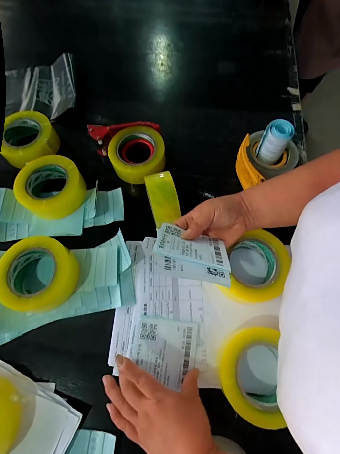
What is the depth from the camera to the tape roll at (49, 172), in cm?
49.3
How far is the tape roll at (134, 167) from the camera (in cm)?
52.5
